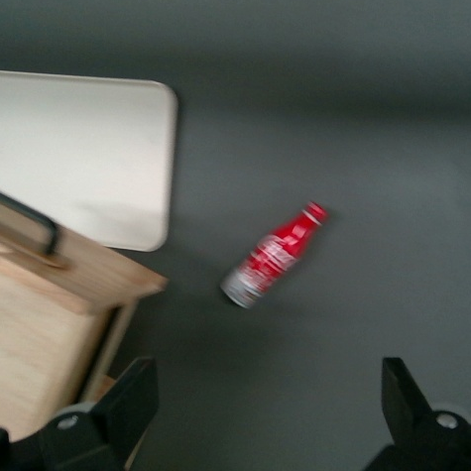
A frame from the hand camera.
(1) Jaw opening for the bottle at <281, 248>?
Solution: 2.4 inches.
(2) What is the maximum extent of the bottle at <281, 248>?
Solution: 7.7 inches.
(3) Who's farther from the camera here, the handle at <28, 212> or the bottle at <281, 248>?
Solution: The bottle.
